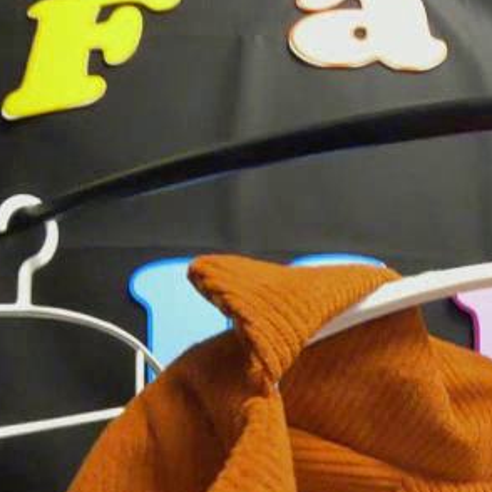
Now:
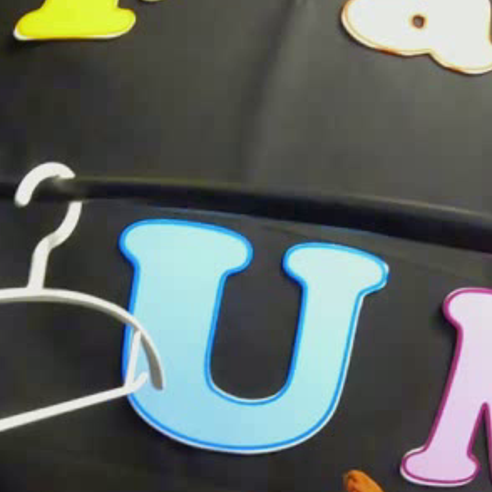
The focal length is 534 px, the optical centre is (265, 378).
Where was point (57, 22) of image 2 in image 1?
[38, 97]
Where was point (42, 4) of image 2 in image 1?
[21, 83]
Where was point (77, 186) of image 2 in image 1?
[47, 207]
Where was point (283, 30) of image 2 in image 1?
[240, 68]
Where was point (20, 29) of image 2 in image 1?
[7, 109]
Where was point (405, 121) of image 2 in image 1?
hidden
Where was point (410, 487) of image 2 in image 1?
hidden
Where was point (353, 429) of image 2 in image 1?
hidden
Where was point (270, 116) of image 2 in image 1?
hidden
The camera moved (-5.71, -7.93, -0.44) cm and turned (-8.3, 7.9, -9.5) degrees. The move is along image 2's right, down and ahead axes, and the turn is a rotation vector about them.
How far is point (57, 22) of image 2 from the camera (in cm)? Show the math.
Same point in image 1: (38, 97)
Lens distortion: too large to triangulate
Depth ≈ 58.7 cm
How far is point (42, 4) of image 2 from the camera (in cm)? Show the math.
Same point in image 1: (21, 83)
Lens distortion: too large to triangulate
Depth ≈ 57.6 cm
